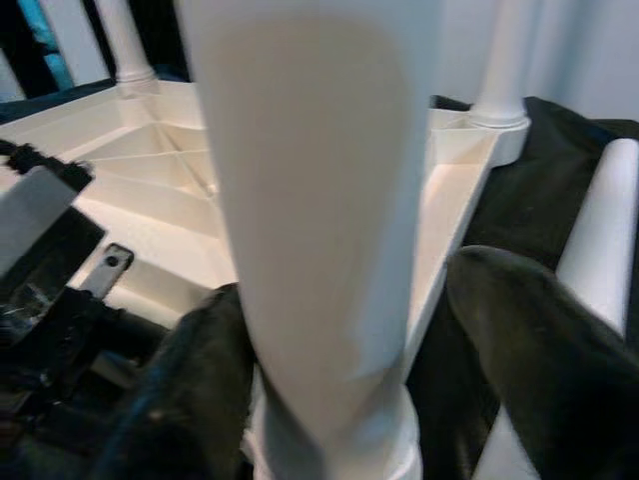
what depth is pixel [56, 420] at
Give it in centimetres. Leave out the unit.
14
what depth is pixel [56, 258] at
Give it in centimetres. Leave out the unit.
11
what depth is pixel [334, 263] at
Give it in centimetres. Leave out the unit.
6
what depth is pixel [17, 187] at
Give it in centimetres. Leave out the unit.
10
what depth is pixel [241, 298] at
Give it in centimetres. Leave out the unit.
7
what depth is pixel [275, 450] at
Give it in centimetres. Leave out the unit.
9
